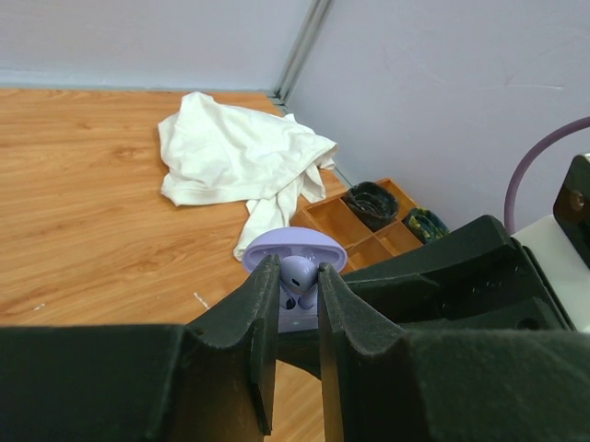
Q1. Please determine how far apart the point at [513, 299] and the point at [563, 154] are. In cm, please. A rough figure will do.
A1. around 48 centimetres

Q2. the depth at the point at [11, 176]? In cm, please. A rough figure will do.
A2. around 42 centimetres

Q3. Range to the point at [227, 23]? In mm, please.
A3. around 668 millimetres

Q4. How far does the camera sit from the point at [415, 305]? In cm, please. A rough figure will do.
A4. around 19 centimetres

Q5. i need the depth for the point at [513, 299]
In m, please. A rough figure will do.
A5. around 0.16 metres

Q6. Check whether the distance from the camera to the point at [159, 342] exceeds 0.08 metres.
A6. no

